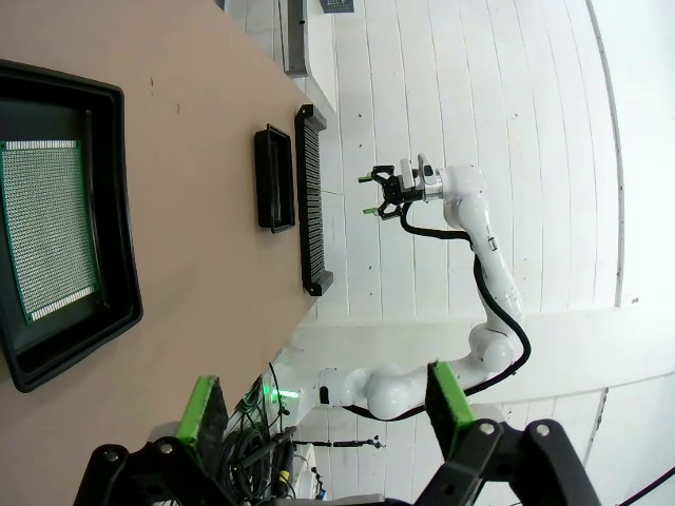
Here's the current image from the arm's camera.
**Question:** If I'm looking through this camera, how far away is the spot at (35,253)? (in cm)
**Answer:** Approx. 19.8 cm

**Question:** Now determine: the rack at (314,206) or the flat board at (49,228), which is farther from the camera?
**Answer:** The rack

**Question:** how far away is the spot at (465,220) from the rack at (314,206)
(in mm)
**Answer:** Approx. 387 mm

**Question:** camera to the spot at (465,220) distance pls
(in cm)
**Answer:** Approx. 91.1 cm

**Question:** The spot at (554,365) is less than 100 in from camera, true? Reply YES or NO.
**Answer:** YES

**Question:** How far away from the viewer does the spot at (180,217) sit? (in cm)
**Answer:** Approx. 39.4 cm

